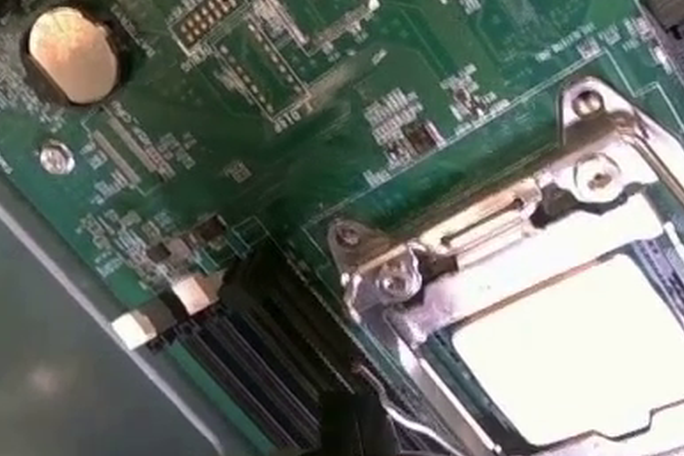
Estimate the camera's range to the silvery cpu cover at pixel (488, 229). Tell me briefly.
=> Roughly 5.5 inches from the viewpoint.
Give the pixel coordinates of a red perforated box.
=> I don't see any red perforated box in this image.
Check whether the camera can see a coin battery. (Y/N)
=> Y
